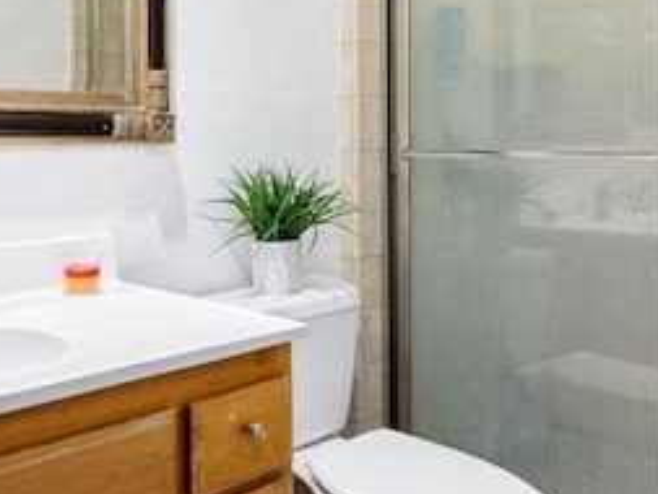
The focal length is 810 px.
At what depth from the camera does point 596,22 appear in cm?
185

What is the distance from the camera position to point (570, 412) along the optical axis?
6.66 ft

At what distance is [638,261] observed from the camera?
1.87 metres

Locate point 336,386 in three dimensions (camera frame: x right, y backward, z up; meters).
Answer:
(0.00, -1.84, -0.29)

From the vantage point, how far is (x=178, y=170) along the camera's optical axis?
1.70 meters

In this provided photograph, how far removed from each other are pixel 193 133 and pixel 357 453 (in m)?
0.73

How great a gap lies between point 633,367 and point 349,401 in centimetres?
59

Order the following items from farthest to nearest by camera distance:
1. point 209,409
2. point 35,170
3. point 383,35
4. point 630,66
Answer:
point 383,35
point 630,66
point 35,170
point 209,409

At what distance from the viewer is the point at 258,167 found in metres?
1.88

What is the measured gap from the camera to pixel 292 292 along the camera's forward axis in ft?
5.88

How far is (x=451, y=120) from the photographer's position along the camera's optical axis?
2108 mm

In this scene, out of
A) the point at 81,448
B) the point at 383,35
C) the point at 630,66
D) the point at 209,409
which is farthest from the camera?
the point at 383,35

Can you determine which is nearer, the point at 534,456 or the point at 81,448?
the point at 81,448

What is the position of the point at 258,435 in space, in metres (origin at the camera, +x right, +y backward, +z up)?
(-0.11, -1.23, -0.27)

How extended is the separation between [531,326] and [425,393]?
35 centimetres

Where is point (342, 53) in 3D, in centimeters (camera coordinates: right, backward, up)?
(3, -209, 50)

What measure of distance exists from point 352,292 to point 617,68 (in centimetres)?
73

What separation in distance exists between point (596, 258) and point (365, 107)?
640 millimetres

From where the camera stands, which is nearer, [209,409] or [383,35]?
[209,409]

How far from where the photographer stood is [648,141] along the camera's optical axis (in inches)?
71.2

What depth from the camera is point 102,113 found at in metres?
1.52

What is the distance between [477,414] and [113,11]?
133 centimetres

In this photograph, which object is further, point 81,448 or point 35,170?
point 35,170
